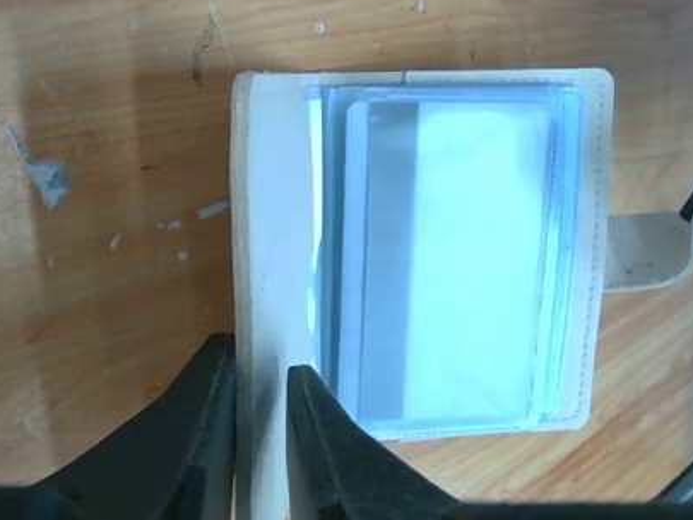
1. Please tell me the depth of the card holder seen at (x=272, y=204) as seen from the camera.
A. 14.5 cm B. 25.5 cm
A
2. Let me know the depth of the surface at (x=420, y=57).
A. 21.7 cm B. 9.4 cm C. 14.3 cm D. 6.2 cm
A
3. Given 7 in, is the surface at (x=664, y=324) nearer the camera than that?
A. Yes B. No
B
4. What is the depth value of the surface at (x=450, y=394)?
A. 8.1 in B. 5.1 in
A
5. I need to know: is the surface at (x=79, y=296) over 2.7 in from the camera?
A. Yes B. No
A
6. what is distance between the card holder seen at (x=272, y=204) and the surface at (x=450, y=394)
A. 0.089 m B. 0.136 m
A
